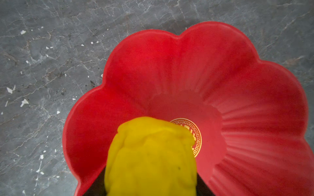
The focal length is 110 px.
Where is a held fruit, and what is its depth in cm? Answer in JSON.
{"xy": [151, 156], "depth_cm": 6.0}
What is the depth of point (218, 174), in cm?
15.4
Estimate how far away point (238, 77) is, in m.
0.130
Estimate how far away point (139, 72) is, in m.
0.127
